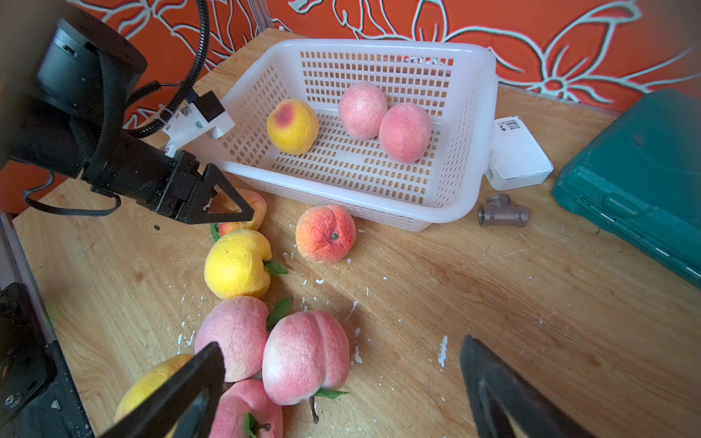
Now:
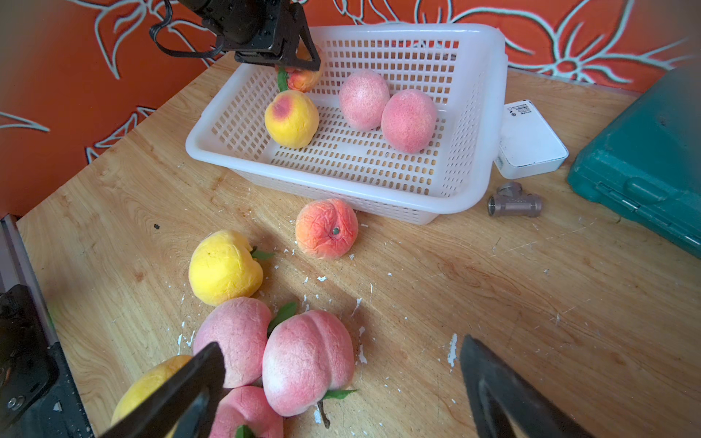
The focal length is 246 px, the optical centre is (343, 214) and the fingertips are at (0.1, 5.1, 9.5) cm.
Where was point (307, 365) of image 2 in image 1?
[304, 360]
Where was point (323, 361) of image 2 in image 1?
[320, 359]
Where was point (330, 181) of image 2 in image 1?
[329, 188]
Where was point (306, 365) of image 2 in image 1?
[304, 359]
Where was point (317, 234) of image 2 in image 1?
[317, 239]
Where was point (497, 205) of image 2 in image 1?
[487, 215]
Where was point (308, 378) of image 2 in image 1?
[304, 372]
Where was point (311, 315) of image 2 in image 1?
[314, 314]
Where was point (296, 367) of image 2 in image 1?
[294, 360]
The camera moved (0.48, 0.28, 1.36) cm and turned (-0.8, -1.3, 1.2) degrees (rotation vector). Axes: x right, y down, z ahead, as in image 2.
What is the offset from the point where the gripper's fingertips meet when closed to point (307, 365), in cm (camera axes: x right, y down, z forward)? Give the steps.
Match in image 1: (304, 360)
Lens distortion: small
With the camera's turn undone = (304, 360) rotated by (0.8, 1.3, -1.2) degrees = (313, 356)
Shift in y = 356 - 365 = -9 px, too small to triangulate
Depth ≈ 19.1 cm
Right of the camera ≈ -2.8 cm
Down from the camera ≈ 11.0 cm
From the fingertips = (right, down, depth) - fingertips = (-2.8, 11.0, 19.1) - (0.1, 5.1, 9.5) = (-2.9, 5.9, 9.6) cm
Is that point where the fingertips would close? no
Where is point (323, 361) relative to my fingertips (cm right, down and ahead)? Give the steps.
Match in image 1: (320, 359)
Lens distortion: small
With the camera's turn undone = (320, 359) rotated by (0.8, 1.3, -1.2) degrees = (329, 355)
Shift in x = 329 - 323 = 6 px, too small to triangulate
Depth ≈ 19.7 cm
Right of the camera ≈ -1.6 cm
Down from the camera ≈ 11.1 cm
From the fingertips = (right, down, depth) - fingertips = (-1.6, 11.1, 19.7) - (0.1, 5.1, 9.5) = (-1.7, 6.0, 10.2) cm
Is that point where the fingertips would close? no
